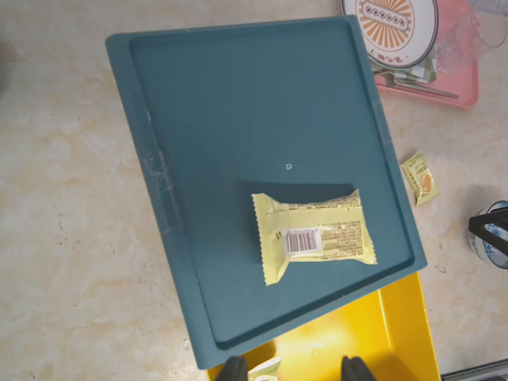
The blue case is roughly 7.2in across.
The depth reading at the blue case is 7.3in.
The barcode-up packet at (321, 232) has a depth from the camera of 7.0in.
